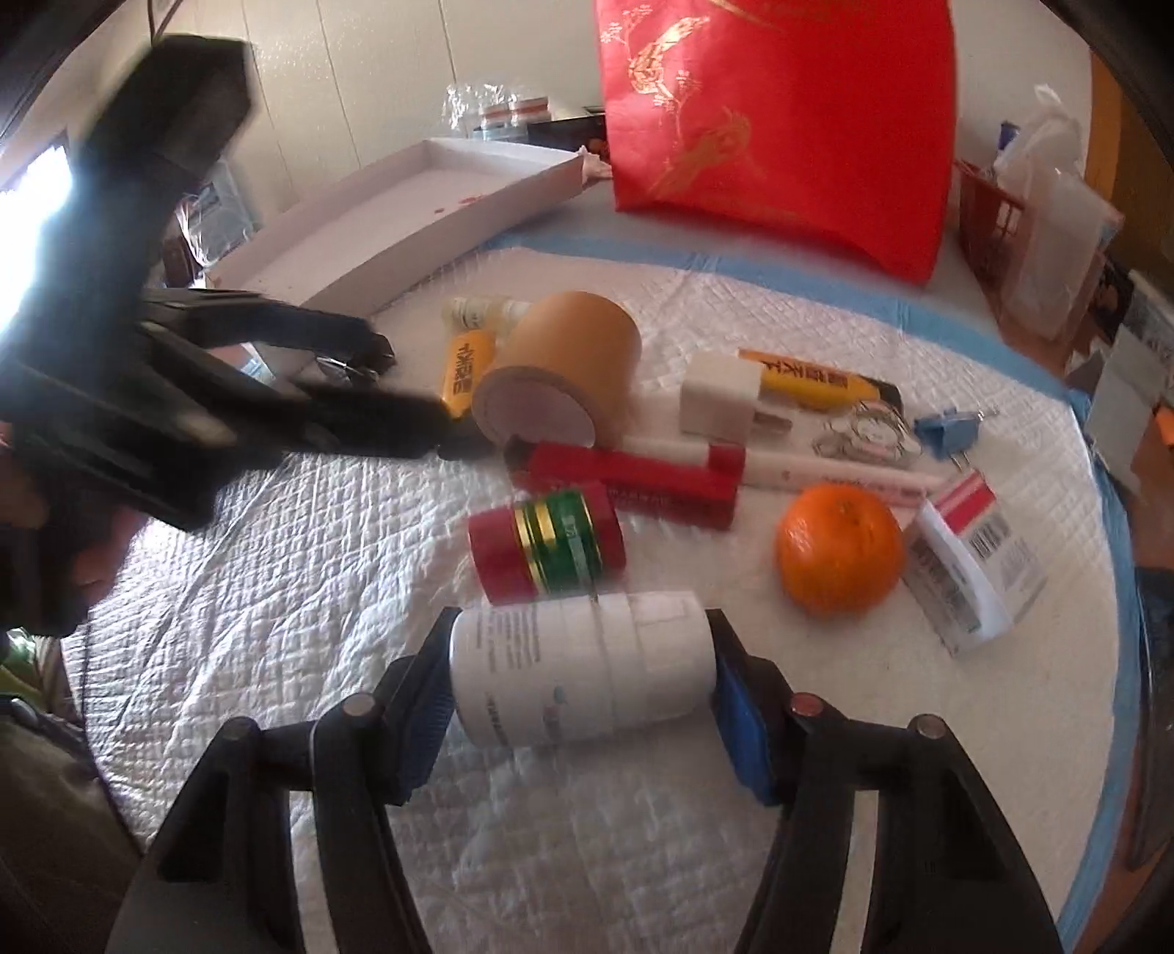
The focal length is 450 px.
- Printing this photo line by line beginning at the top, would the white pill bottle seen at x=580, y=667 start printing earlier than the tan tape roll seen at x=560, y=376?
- no
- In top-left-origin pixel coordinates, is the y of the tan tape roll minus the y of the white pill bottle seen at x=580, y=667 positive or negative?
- negative
